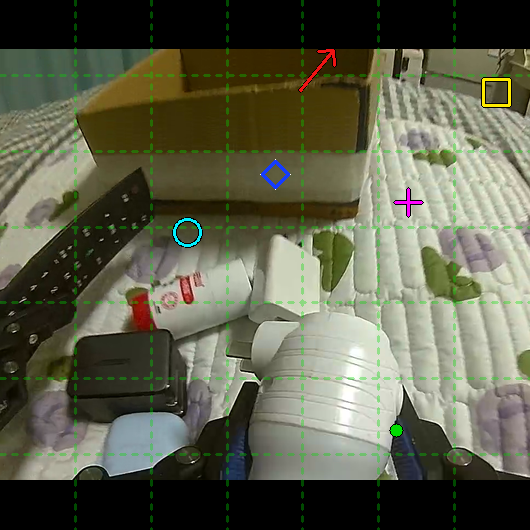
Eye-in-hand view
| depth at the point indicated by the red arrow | 12 in |
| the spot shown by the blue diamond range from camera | 9 in |
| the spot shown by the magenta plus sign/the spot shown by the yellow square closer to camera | the spot shown by the magenta plus sign |
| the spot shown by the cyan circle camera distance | 11 in |
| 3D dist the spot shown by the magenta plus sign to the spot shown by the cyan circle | 7 in |
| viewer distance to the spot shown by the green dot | 3 in |
